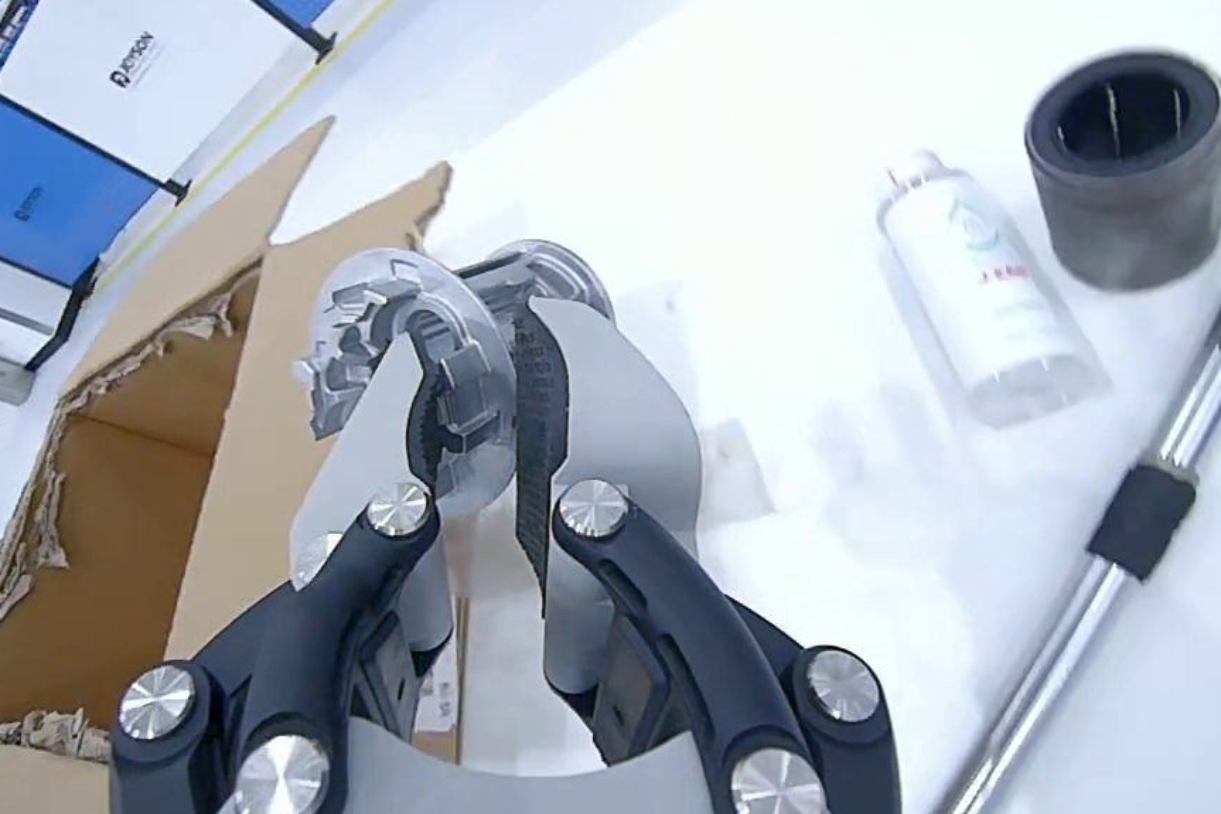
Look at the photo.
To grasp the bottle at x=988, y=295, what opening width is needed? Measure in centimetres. Approx. 4.4 cm.
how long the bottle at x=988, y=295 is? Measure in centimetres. Approx. 11.3 cm.
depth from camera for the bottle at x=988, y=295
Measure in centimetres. Approx. 23.0 cm.
